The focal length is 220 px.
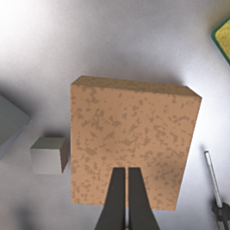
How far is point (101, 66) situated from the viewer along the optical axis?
14.6 cm

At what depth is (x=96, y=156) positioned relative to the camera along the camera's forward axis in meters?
0.127

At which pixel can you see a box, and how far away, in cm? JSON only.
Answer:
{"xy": [130, 136], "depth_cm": 12.3}

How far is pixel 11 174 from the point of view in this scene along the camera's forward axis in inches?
6.80

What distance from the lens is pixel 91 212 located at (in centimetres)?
18.1

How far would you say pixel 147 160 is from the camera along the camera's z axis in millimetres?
127

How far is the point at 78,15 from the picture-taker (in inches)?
5.46

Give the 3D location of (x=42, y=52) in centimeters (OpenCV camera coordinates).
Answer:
(-4.3, -3.6, 14.5)

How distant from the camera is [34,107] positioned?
0.156 m

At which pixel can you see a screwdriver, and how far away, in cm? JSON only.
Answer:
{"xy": [222, 214], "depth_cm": 15.9}

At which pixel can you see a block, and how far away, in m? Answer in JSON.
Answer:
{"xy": [49, 155], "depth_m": 0.145}

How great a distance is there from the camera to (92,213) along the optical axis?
181mm
